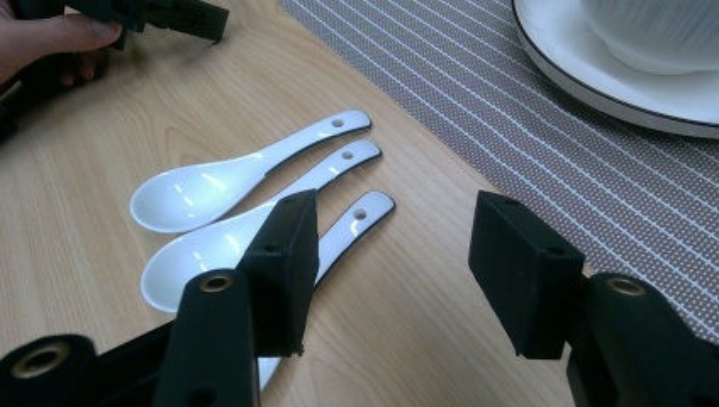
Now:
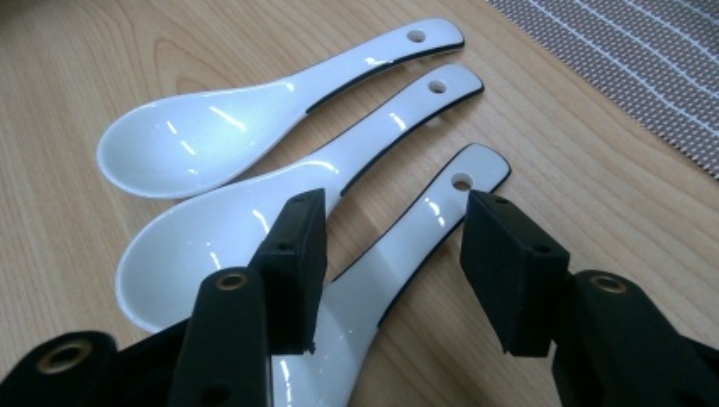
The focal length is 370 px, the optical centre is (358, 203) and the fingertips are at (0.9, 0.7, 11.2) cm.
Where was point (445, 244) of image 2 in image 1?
[352, 254]
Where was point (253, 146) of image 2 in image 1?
[230, 198]
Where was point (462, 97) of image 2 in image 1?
[365, 160]
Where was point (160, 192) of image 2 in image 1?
[168, 228]
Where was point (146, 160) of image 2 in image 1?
[160, 208]
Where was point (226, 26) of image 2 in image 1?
[215, 118]
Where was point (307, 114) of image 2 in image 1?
[266, 176]
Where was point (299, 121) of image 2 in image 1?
[261, 180]
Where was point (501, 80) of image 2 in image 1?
[394, 148]
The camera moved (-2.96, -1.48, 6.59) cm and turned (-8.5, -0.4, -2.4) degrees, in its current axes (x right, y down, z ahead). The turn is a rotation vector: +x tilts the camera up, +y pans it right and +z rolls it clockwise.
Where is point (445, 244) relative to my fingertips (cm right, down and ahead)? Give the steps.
In image 1: (352, 254)
Lens distortion: small
With the camera's turn undone = (352, 254) rotated by (8.5, 0.4, 2.4) degrees = (354, 199)
Disparity in x = 354 - 445 = -91 px
Pixels from centre = 354 - 358 = -4 px
Depth = (focal length * move right - pixels from centre * move ahead) / disparity = (370 * (-2.96) - (-4) * 6.59) / (-91) = (-1095.2 - (-26.36)) / (-91) = -1068.84 / (-91) = 11.7 cm
Right of the camera = (x - centre x) * depth / focal length = (445 - 358) * 11.7 / 370 = 2.8 cm
Down from the camera = (y - centre y) * depth / focal length = (244 - 203) * 11.7 / 370 = 1.3 cm
From the fingertips = (right, down, depth) - fingertips = (2.8, 1.3, 11.7) - (0.9, 0.7, 11.2) = (1.9, 0.6, 0.5) cm
Would closing now pinch that exact spot? yes
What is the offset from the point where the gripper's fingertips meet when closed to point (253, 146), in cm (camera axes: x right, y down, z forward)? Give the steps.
In image 1: (230, 198)
Lens distortion: small
With the camera's turn undone = (230, 198) rotated by (8.5, 0.4, 2.4) degrees = (233, 137)
Disparity in x = 233 - 253 = -20 px
Pixels from centre = 233 - 358 = -125 px
Depth = (focal length * move right - pixels from centre * move ahead) / disparity = (370 * (-2.96) - (-125) * 6.59) / (-20) = (-1095.2 - (-823.75)) / (-20) = -271.45 / (-20) = 13.6 cm
Right of the camera = (x - centre x) * depth / focal length = (253 - 358) * 13.6 / 370 = -3.9 cm
Down from the camera = (y - centre y) * depth / focal length = (146 - 203) * 13.6 / 370 = -2.1 cm
From the fingertips = (right, down, depth) - fingertips = (-3.9, -2.1, 13.6) - (0.9, 0.7, 11.2) = (-4.8, -2.8, 2.4) cm
Would closing now pinch that exact spot? no
